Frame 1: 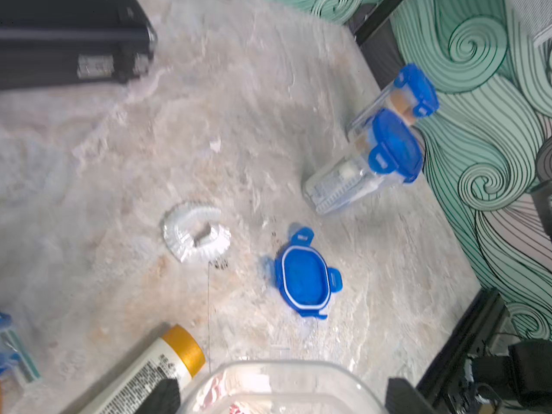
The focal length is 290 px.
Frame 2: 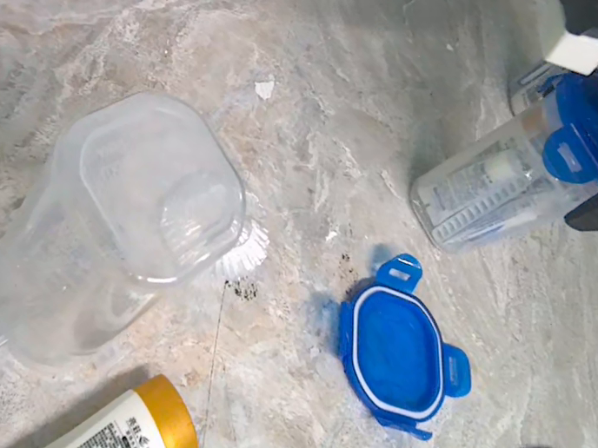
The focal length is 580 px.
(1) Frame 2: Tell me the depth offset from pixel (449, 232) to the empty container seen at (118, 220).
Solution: About -270 mm.
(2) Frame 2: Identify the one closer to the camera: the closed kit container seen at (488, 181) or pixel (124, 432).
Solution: Pixel (124, 432).
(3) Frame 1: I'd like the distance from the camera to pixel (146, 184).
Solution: About 308 mm.
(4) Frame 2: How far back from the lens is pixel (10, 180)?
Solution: About 307 mm.
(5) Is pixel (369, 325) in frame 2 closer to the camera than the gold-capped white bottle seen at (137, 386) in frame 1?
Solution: No.
